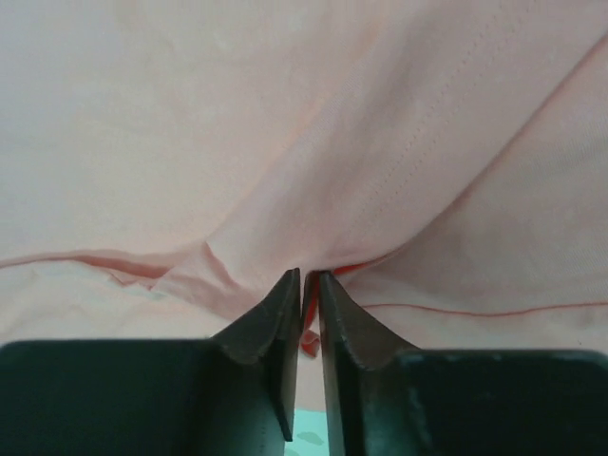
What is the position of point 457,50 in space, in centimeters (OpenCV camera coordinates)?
(4.7, -5.9, 12.0)

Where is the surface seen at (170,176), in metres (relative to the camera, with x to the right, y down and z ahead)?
(-0.071, -0.029, 0.186)

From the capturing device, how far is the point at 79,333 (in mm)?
280

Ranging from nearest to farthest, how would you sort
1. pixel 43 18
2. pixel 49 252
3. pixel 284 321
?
pixel 284 321 → pixel 43 18 → pixel 49 252

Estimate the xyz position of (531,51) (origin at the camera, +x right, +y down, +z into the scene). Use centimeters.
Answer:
(6.7, -5.6, 11.3)

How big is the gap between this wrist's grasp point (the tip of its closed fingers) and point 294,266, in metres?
0.022

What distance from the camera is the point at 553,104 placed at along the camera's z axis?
11.6 cm

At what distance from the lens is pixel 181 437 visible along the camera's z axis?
3.1 cm

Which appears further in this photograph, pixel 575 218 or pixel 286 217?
pixel 286 217

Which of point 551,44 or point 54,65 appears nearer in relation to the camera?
point 551,44

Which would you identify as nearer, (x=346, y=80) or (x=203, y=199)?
(x=346, y=80)

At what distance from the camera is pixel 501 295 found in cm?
14.6

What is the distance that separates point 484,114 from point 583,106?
0.028 m

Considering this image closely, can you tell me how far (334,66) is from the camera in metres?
0.137

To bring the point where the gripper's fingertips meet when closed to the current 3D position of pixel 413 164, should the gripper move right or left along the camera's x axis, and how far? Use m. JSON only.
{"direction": "right", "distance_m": 0.039}

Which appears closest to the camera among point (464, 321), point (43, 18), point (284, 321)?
point (284, 321)

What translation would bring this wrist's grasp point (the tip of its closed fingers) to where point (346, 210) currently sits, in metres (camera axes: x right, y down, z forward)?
(0.015, -0.027, 0.003)

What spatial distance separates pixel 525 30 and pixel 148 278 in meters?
0.214

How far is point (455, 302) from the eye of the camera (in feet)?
0.507

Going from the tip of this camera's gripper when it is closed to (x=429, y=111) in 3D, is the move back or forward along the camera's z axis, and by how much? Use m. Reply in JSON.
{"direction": "back", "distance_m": 0.020}

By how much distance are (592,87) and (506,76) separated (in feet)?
0.079

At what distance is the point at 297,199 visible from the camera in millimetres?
158

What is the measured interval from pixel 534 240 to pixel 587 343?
46 mm

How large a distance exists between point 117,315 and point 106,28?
17.4 centimetres

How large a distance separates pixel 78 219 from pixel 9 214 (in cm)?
7.1

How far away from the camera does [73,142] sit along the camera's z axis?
0.204 m

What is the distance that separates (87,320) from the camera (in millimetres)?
267
